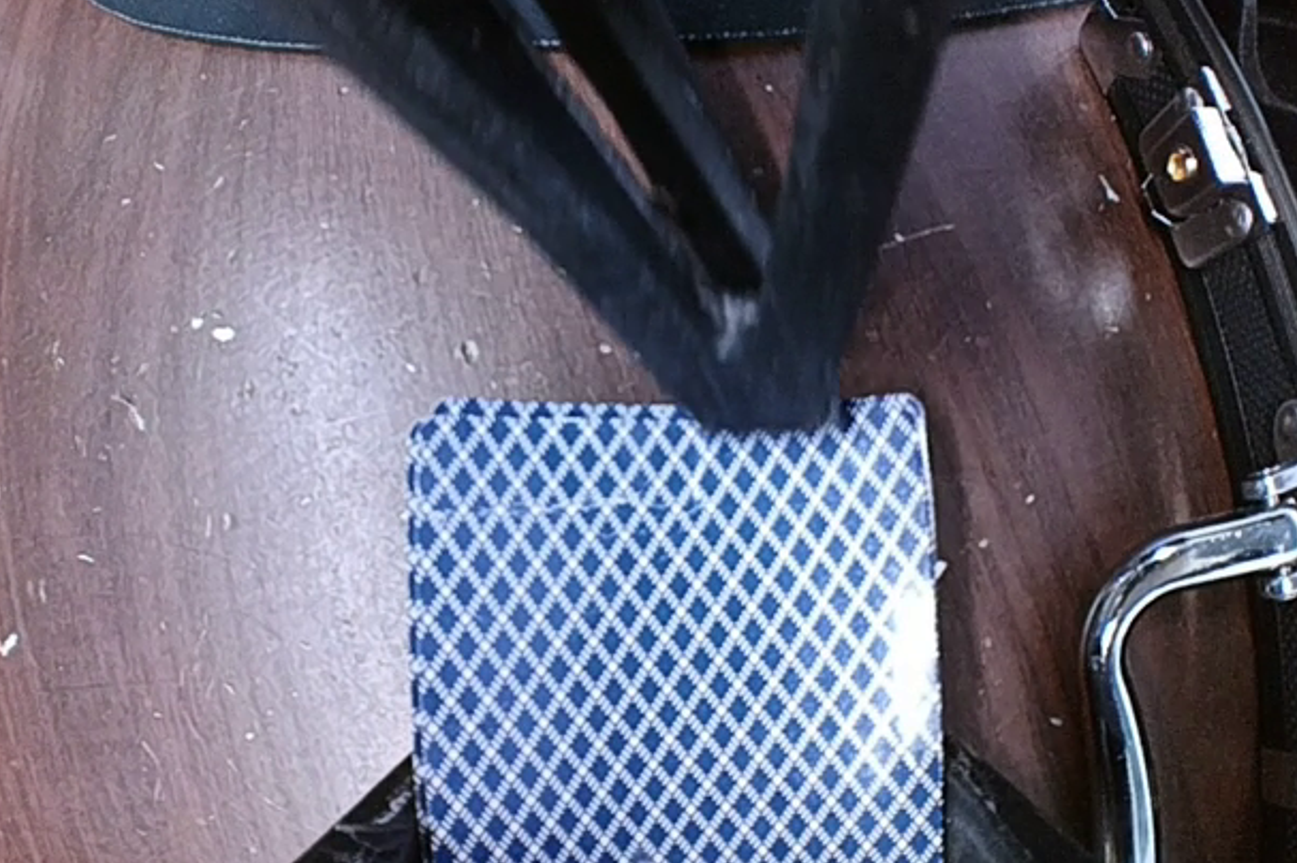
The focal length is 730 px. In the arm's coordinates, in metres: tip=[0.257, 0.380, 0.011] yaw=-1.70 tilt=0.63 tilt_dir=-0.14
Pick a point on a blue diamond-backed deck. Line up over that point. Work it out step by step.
Blue diamond-backed deck: pixel (676, 652)
Going straight down, the gripper lands at: (690, 786)
Offset right in the picture ≈ -0.002 m
Offset up in the picture ≈ 0.022 m
Picture right, in the arm's axes = (cos(yaw), sin(yaw)) = (cos(-1.70), sin(-1.70)) = (-0.129, -0.992)
Picture up, in the arm's axes = (-sin(yaw), cos(yaw)) = (0.992, -0.129)
Move = offset right · picture right + offset up · picture up = -0.002 · (-0.129, -0.992) + 0.022 · (0.992, -0.129) = (0.022, -0.001) m
Target = tip + move = (0.257, 0.380) + (0.022, -0.001) = (0.279, 0.379) m
Length of the move = √(0.022² + (-0.001)²) = 0.022 m
Lined up already (within 0.02 m)? 0.022 ≥ 0.02, so no
